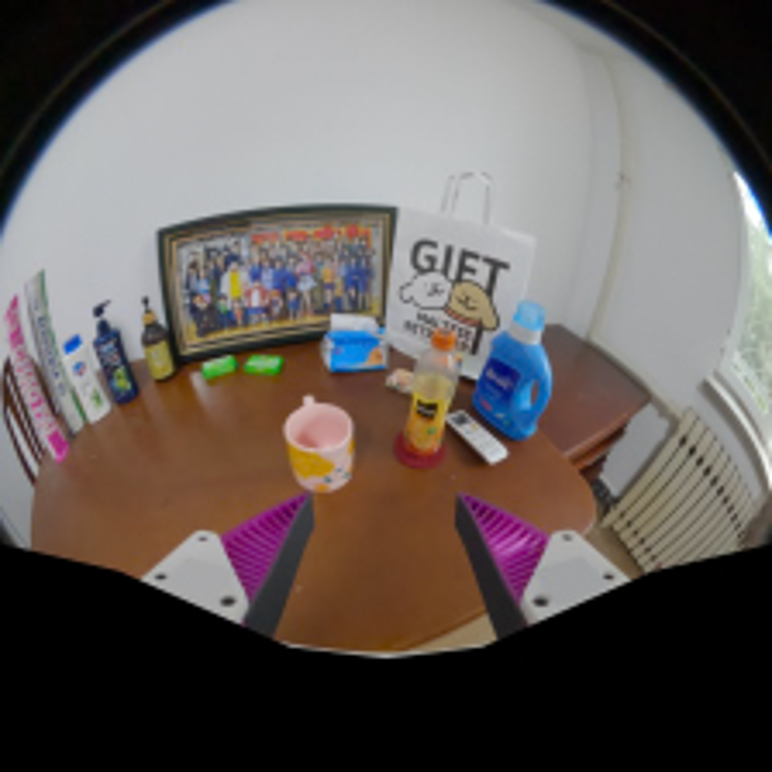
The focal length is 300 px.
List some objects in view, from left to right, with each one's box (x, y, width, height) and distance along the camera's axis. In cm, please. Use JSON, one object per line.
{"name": "brown glass bottle", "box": [141, 296, 35, 83], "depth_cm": 52.4}
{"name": "framed group photo", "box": [159, 203, 237, 159], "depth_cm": 65.5}
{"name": "green small packet", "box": [200, 355, 38, 24], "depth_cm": 61.8}
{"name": "green small packet", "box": [245, 355, 38, 21], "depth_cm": 63.6}
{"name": "pink mug", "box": [283, 396, 72, 97], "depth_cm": 46.2}
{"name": "blue tissue pack", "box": [321, 331, 68, 41], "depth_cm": 65.5}
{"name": "white gift bag", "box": [386, 172, 148, 207], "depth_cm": 58.7}
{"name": "orange juice bottle", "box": [396, 327, 62, 142], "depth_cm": 38.5}
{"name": "white remote control", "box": [448, 410, 62, 55], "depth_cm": 53.6}
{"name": "blue detergent bottle", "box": [472, 300, 79, 141], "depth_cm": 51.2}

